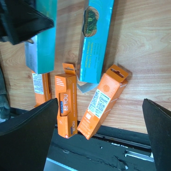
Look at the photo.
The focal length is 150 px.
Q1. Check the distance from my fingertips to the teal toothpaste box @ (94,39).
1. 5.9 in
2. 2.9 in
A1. 1. 5.9 in

